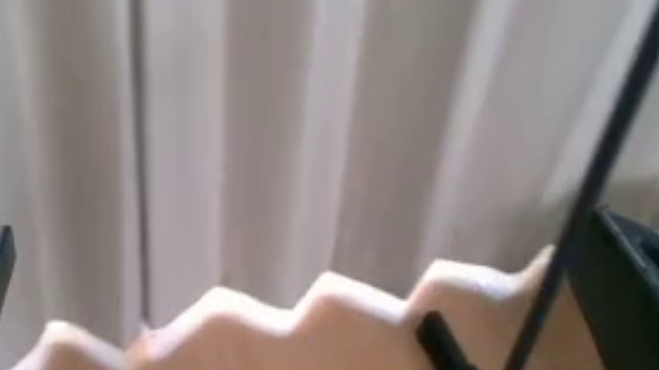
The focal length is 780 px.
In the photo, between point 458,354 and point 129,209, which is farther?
point 458,354

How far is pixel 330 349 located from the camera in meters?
1.161

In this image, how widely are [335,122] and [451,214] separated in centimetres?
30.6

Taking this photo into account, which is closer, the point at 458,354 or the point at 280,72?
the point at 280,72

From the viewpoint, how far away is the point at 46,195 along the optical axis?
3.116 ft

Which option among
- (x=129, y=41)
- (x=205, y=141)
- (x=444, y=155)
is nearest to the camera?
(x=129, y=41)

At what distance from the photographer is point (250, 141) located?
1000 millimetres

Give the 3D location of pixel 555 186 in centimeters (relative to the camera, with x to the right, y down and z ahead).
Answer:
(33.2, 0.6, 121.4)

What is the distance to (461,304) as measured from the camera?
50.26 inches

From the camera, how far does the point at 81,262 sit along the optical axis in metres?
1.002

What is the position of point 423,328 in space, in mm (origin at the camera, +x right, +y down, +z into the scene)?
(141, 220, 1200)

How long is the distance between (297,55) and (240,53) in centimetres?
6.7

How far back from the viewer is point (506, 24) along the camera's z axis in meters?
1.088

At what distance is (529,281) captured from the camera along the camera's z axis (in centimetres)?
132.6

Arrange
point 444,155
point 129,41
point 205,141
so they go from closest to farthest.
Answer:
1. point 129,41
2. point 205,141
3. point 444,155

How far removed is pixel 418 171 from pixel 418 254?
15.1 cm

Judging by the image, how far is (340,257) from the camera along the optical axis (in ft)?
4.029

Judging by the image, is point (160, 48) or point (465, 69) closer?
point (160, 48)

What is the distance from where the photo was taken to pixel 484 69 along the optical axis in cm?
110.9

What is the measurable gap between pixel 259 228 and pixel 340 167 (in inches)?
5.60

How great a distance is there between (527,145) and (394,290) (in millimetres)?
292

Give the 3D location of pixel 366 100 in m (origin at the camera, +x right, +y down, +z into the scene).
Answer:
(0.045, -0.109, 1.068)

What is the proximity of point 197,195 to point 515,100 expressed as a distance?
1.527 feet
